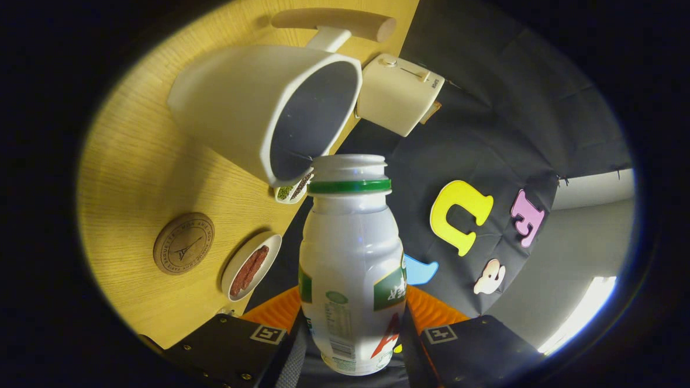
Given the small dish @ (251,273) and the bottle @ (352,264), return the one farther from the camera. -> the small dish
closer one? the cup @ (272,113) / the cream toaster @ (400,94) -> the cup
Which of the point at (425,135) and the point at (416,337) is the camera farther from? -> the point at (425,135)
